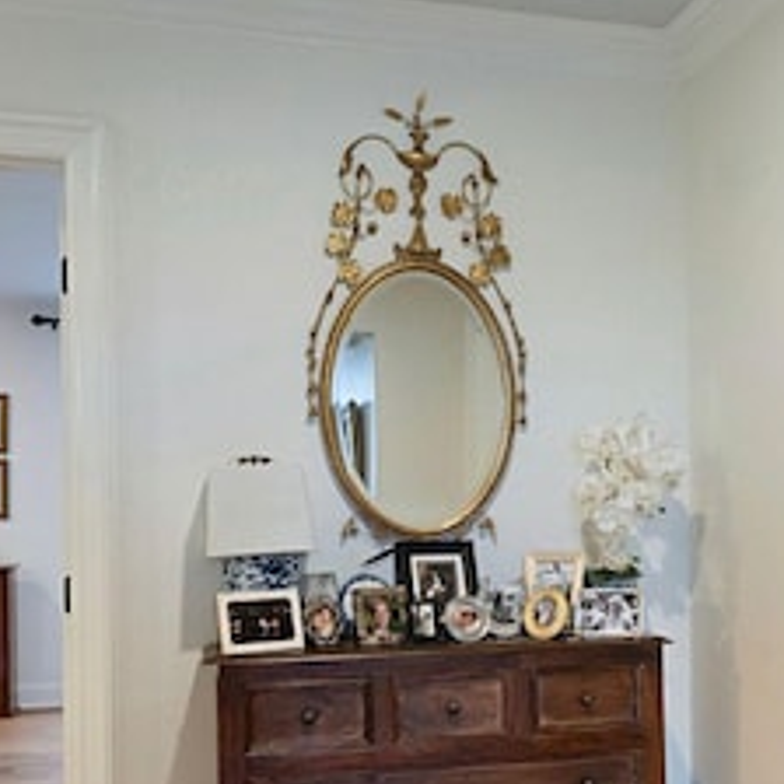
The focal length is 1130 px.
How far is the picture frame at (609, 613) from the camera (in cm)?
263.5
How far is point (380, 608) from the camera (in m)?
2.529
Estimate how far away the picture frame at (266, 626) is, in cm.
243.8
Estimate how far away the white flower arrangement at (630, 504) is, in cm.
271.1
